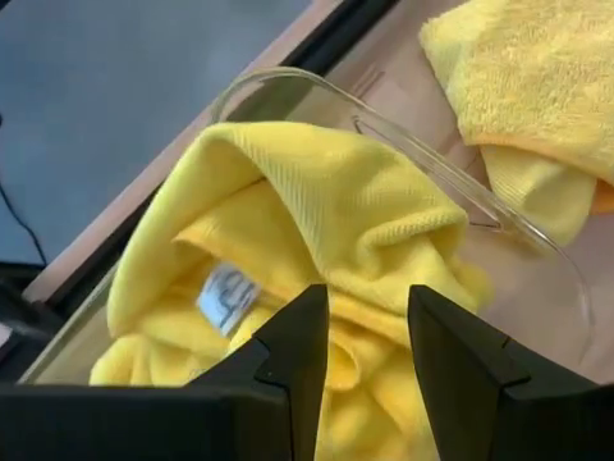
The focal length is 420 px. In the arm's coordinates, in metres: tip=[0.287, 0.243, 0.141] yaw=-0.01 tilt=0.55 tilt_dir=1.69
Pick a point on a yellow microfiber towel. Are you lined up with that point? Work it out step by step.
Yellow microfiber towel: pixel (308, 192)
Where the gripper would land: (373, 310)
Gap right in the image ~ -0.023 m
Gap up in the image ~ 0.044 m
Image right, in the arm's axes = (cos(yaw), sin(yaw)) = (cos(-0.01), sin(-0.01)) = (1.000, -0.010)
Image up, in the arm's axes = (-sin(yaw), cos(yaw)) = (0.010, 1.000)
Move = gap right * image right + gap up * image up = -0.023 * (1.000, -0.010) + 0.044 * (0.010, 1.000) = (-0.023, 0.044) m
New position = tip + move = (0.287, 0.243) + (-0.023, 0.044) = (0.264, 0.287) m
Length of the move = sqrt((-0.023)**2 + 0.044**2) = 0.050 m
Lined up (within 0.02 m)? 0.050 >= 0.02, so no
